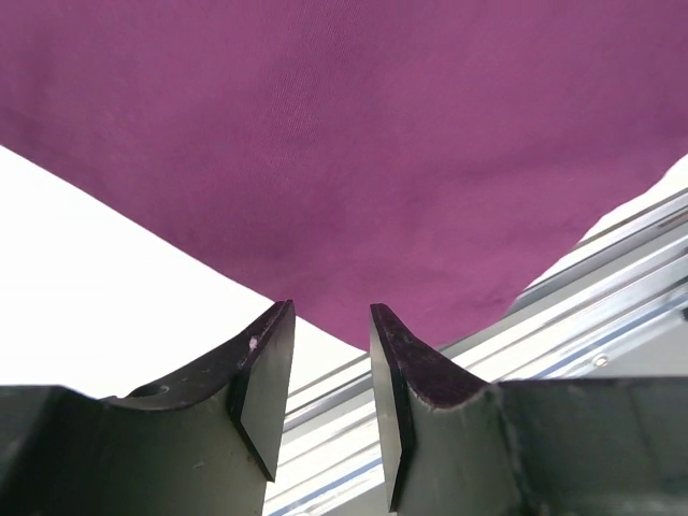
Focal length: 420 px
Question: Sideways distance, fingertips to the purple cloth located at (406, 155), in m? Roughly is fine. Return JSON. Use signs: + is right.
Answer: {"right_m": 0.03}

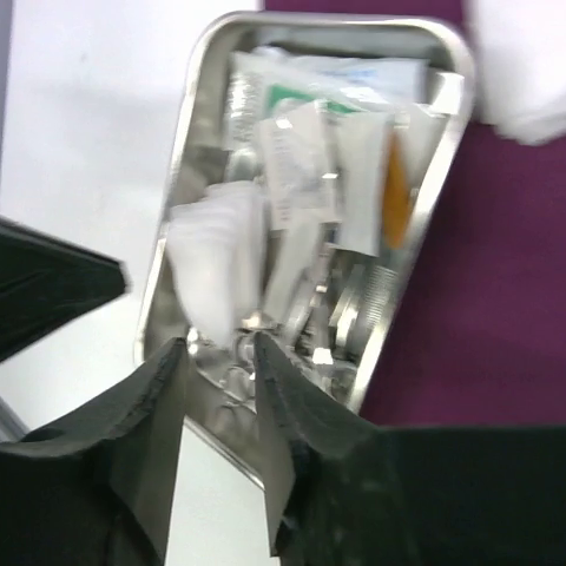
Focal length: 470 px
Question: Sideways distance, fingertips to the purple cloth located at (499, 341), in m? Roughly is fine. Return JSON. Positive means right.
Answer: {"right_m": 0.13}

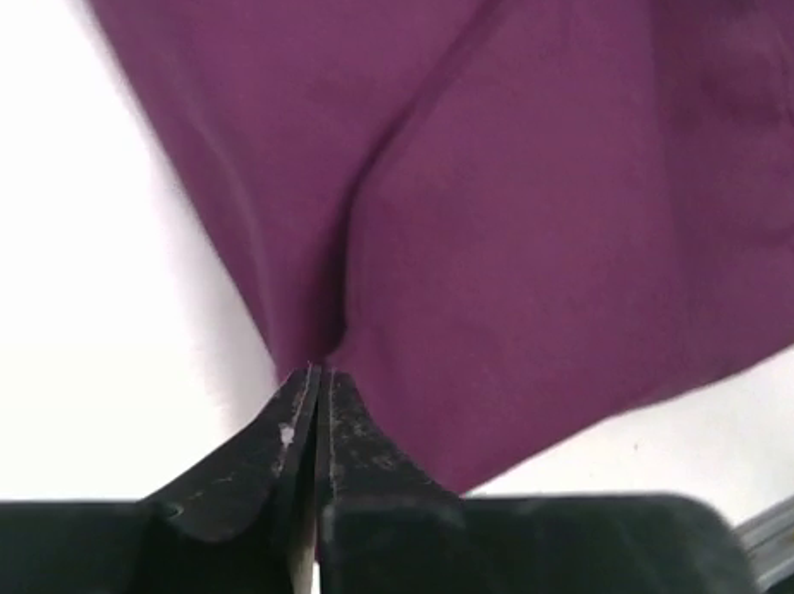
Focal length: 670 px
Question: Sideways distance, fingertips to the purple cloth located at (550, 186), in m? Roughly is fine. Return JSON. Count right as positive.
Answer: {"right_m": 0.09}

